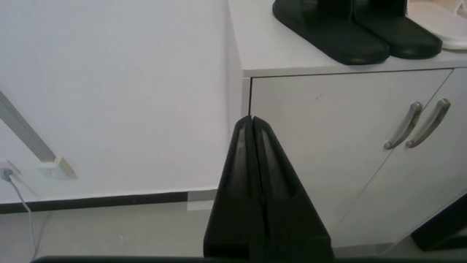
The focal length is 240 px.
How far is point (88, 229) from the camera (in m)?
0.805
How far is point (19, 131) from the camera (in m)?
0.578
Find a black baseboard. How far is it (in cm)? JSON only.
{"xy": [168, 197], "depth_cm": 85.1}
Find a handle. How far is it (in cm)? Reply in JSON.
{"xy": [443, 105], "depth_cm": 29.2}
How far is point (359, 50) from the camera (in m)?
0.242
